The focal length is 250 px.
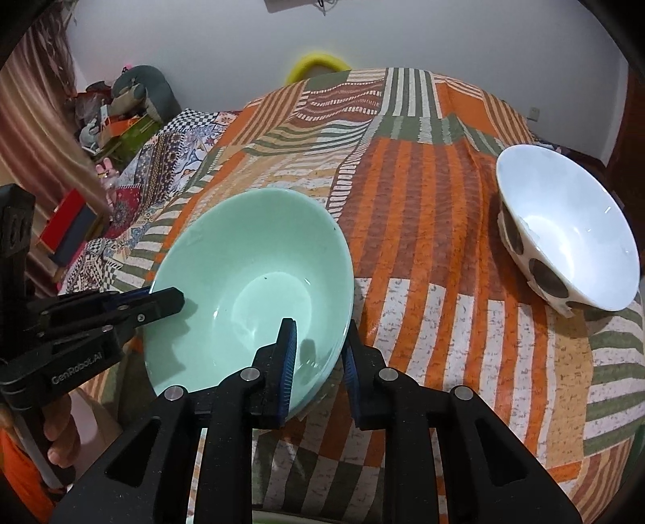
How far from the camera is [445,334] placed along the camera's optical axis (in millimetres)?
129

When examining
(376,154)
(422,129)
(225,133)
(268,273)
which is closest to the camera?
(268,273)

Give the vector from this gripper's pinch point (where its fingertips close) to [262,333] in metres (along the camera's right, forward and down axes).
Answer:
(-0.035, 0.026, 0.006)

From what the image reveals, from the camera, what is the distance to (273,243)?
0.171m

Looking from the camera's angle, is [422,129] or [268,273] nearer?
[268,273]

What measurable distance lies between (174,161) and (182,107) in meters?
0.946

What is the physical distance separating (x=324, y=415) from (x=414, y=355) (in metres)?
0.059

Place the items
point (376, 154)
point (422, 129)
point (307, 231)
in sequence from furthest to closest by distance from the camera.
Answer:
point (422, 129) → point (376, 154) → point (307, 231)

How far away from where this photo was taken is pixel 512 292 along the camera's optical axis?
0.130 m

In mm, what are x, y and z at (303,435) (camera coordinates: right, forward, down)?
(-6, 112, 90)

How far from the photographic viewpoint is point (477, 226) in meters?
0.153

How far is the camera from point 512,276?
13.5cm

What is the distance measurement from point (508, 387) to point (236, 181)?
32.6cm

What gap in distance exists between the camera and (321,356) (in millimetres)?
127

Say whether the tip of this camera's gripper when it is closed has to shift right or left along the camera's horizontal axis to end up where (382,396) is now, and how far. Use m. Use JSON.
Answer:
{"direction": "right", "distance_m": 0.020}

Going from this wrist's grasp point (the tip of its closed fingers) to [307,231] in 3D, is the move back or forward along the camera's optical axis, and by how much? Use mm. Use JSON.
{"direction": "forward", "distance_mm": 23}

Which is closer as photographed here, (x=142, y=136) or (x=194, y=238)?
(x=194, y=238)

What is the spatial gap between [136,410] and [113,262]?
1.637 feet

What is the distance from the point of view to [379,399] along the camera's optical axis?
0.068 m

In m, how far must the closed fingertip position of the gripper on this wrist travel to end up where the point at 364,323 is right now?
0.028

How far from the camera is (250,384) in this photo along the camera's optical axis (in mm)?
72

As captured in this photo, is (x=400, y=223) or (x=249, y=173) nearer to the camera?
(x=400, y=223)

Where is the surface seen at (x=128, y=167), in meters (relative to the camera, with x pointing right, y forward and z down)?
(-0.666, 0.649, -0.361)

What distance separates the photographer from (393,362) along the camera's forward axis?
0.124 m

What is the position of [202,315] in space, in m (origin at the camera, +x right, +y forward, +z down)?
(-0.081, 0.165, 0.034)

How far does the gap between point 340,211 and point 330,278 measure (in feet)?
0.252

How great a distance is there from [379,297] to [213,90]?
5.137 feet
